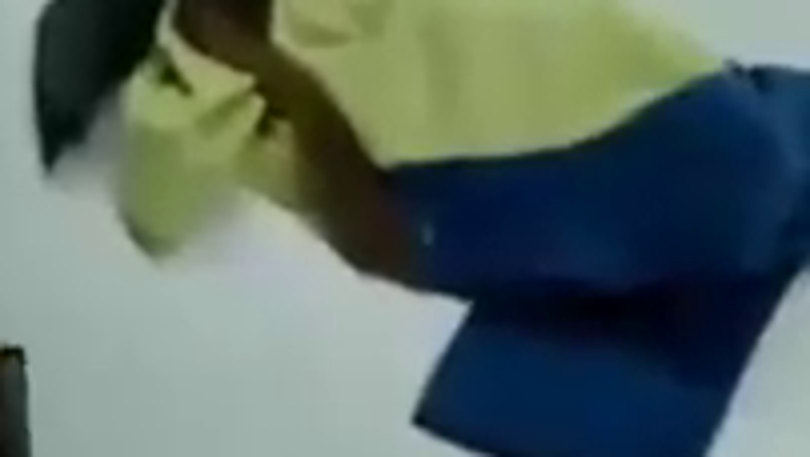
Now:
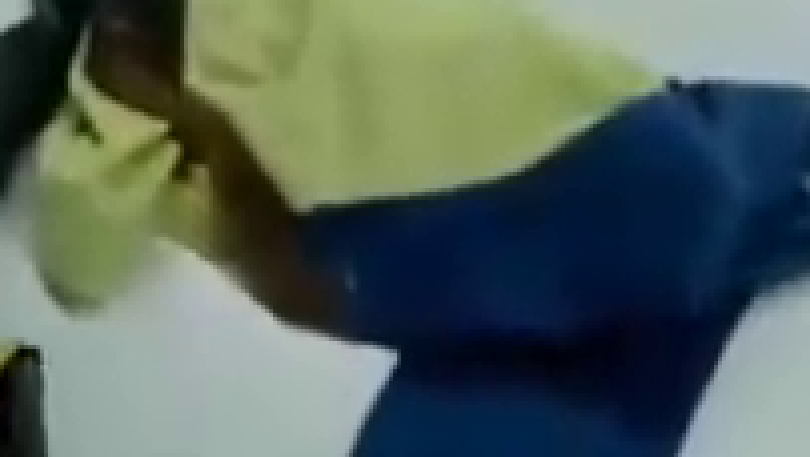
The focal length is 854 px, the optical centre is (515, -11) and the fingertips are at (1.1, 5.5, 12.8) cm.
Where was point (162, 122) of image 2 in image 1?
[248, 76]
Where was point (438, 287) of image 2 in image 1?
[511, 244]
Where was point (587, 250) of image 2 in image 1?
[650, 215]
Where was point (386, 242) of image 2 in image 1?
[463, 200]
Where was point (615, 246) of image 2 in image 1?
[676, 213]
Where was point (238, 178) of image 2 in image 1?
[322, 133]
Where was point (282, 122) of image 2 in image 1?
[368, 81]
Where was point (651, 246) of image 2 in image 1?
[709, 215]
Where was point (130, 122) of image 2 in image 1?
[217, 74]
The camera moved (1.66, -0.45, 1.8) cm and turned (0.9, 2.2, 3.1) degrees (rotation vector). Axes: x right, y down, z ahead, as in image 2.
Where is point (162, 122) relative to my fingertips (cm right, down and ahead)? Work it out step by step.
In image 1: (248, 76)
Lens distortion: too large to triangulate
Depth by eye: about 28.5 cm
Right of the camera: about -12.6 cm
Down from the camera: about 4.8 cm
Offset = (right, down, depth) - fingertips = (-12.6, 4.8, 28.5) - (1.1, 5.5, 12.8) = (-13.7, -0.7, 15.7) cm
Between the fingers? no
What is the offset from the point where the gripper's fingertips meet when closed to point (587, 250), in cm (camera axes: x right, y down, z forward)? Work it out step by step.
In image 1: (650, 215)
Lens distortion: too large to triangulate
Depth by eye: about 24.9 cm
Right of the camera: about 2.2 cm
Down from the camera: about 7.9 cm
Offset = (right, down, depth) - fingertips = (2.2, 7.9, 24.9) - (1.1, 5.5, 12.8) = (1.1, 2.4, 12.1) cm
Between the fingers? no
